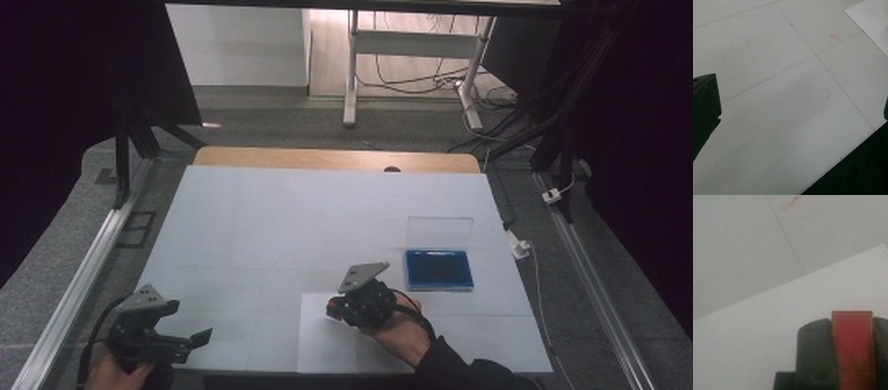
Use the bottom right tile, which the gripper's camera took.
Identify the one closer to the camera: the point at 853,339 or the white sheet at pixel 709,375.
point at 853,339

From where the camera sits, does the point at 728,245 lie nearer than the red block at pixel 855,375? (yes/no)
no

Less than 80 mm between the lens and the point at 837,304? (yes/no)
no

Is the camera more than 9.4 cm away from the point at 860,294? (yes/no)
yes

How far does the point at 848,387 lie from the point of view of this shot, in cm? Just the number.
9.1

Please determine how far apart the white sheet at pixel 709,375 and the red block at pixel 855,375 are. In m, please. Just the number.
0.081

